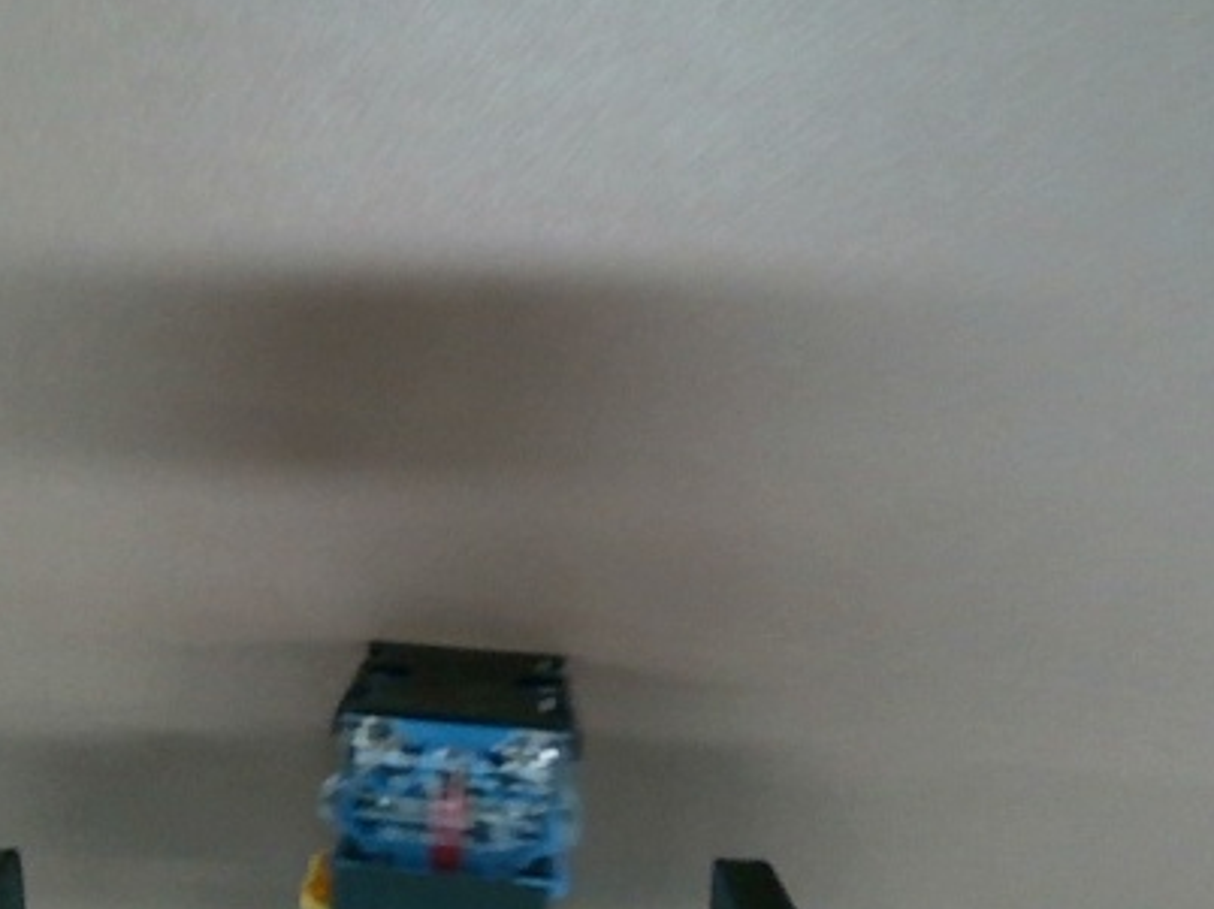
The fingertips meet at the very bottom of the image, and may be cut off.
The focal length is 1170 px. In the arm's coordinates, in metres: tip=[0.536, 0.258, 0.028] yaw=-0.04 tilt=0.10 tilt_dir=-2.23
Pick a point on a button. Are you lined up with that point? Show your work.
Button: at (448, 862)
Going straight down, the gripper lands at: (377, 889)
Offset right in the image ≈ 0.010 m
Offset up in the image ≈ 0.004 m
Image right, in the arm's axes = (cos(yaw), sin(yaw)) = (cos(-0.04), sin(-0.04)) = (0.999, -0.040)
Image up, in the arm's axes = (-sin(yaw), cos(yaw)) = (0.040, 0.999)
Move = offset right × image right + offset up × image up = 0.010 × (0.999, -0.040) + 0.004 × (0.040, 0.999) = (0.010, 0.004) m
Goal = tip + move = (0.536, 0.258) + (0.010, 0.004) = (0.546, 0.262) m
Length of the move = √(0.010² + 0.004²) = 0.011 m
Lined up (within 0.02 m)? 0.011 < 0.02, so yes
